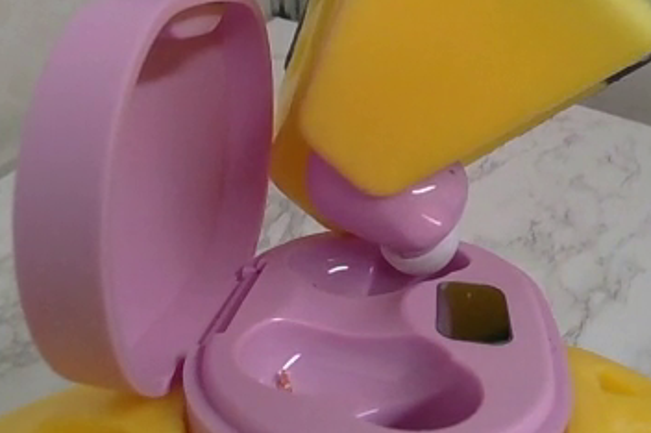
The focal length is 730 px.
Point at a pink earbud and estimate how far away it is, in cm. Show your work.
Location: (409, 224)
Endpoints: (321, 211), (457, 221)
Size in pixels = √((457 − 321)² + (221 − 211)²) = 136 px
True size ≈ 1.8 cm
Distance = focal length × true size ÷ size in pixels = 730 × 1.8 ÷ 136 = 9.7 cm
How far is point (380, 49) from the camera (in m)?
0.078
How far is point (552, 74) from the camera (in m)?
0.075
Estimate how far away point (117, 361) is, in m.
0.072
